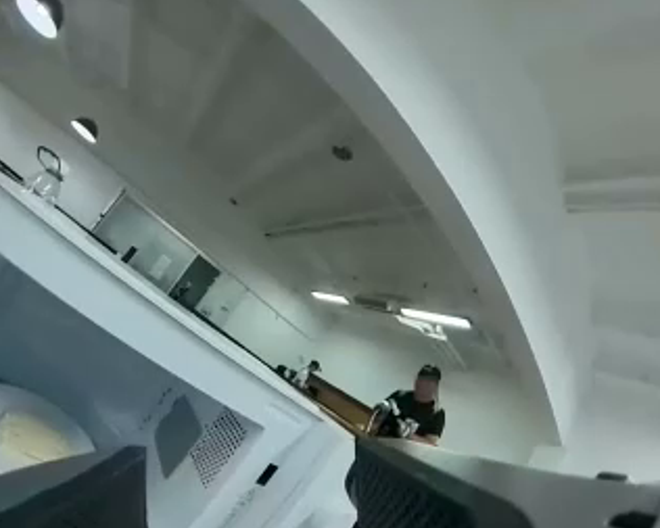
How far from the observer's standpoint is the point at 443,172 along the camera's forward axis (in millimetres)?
1520

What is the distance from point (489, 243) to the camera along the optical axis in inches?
70.27

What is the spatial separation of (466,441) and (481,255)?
387.2 centimetres

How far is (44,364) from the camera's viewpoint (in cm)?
30.7

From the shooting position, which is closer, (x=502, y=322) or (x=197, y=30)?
(x=502, y=322)

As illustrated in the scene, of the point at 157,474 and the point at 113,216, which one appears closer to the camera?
the point at 157,474

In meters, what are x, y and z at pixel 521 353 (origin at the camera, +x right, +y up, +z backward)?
(1.556, -0.681, -2.416)

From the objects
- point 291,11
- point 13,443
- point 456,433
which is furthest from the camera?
point 456,433

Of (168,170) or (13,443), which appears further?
(168,170)

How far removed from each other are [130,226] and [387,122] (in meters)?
5.190

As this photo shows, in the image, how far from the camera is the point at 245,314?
18.529 ft

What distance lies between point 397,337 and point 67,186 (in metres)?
6.644

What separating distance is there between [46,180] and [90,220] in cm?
547.0

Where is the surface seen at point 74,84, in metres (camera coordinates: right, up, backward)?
(-4.339, 3.411, -4.083)

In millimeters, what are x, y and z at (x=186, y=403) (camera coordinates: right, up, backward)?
(-167, -171, -331)

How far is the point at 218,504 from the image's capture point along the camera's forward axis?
0.207 metres

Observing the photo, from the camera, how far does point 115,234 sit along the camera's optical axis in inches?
188.36

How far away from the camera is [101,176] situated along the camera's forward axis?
4.540 m

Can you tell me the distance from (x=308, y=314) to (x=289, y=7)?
19.093 ft

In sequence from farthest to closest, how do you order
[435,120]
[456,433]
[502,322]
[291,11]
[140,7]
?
[456,433] → [140,7] → [502,322] → [435,120] → [291,11]

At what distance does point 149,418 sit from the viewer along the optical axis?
1.186 feet

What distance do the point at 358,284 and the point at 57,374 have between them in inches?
227.93

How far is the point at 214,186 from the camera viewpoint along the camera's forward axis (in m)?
5.589
